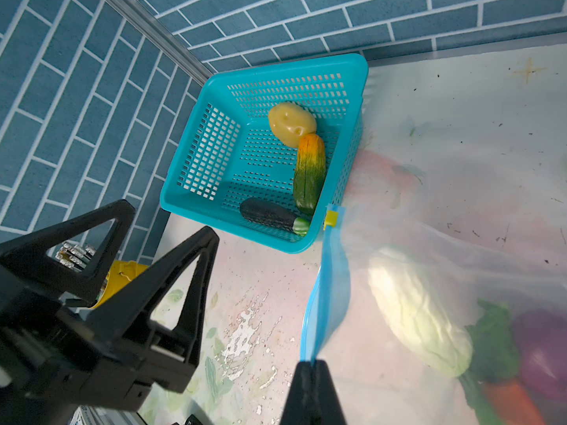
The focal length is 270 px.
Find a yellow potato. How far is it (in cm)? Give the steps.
Pixel: (292, 122)
Edge pixels: (275, 135), (305, 110)
Apparent size = √((305 - 275)² + (135 - 110)²) = 39 px
Real size ≈ 6.3 cm
Distance = focal length · real size / apparent size = 270 · 6.3 / 39 = 43.6 cm
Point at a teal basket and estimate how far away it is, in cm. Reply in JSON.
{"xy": [232, 163], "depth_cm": 58.1}
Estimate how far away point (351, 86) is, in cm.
38.6
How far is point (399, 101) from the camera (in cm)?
42.8
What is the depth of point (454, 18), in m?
0.39
